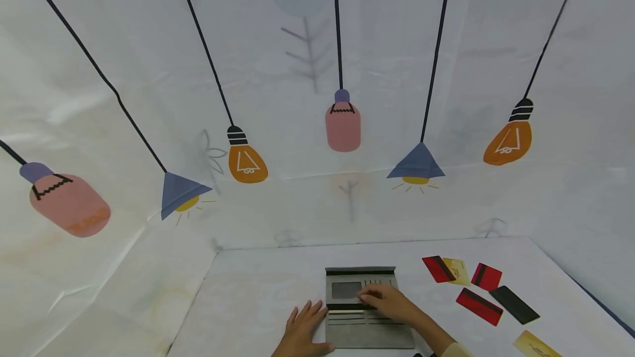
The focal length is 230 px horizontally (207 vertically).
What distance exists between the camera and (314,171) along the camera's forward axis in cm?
57.3

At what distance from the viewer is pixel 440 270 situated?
628mm

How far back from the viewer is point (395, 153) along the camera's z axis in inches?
21.22

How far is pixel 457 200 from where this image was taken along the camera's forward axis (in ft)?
2.05

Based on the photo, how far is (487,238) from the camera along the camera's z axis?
0.71m

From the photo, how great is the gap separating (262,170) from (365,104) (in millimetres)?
300

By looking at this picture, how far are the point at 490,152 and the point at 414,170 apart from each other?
0.17m

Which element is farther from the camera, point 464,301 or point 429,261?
point 429,261

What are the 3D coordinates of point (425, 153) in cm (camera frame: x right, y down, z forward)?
(25.2, -6.9, 53.4)

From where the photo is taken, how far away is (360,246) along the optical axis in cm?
73.8

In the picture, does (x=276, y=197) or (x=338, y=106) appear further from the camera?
(x=276, y=197)

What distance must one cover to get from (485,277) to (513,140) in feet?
1.30

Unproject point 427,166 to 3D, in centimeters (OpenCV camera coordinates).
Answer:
(26.7, -3.6, 55.3)

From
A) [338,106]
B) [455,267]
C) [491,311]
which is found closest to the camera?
[338,106]

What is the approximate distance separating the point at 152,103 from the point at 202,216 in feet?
1.16

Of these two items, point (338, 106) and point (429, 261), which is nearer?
point (338, 106)

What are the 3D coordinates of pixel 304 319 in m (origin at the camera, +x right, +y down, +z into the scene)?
(-0.031, 0.359, 0.523)

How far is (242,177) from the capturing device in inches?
23.38

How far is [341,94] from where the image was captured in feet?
1.51

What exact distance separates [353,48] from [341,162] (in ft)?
0.85

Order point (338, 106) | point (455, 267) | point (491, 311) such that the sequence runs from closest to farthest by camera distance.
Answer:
1. point (338, 106)
2. point (491, 311)
3. point (455, 267)

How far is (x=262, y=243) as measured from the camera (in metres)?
0.75

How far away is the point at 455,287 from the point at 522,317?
0.13 metres
